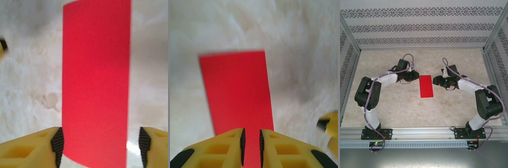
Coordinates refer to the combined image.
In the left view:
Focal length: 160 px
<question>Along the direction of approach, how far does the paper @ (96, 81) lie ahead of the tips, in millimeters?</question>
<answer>92 millimeters more.</answer>
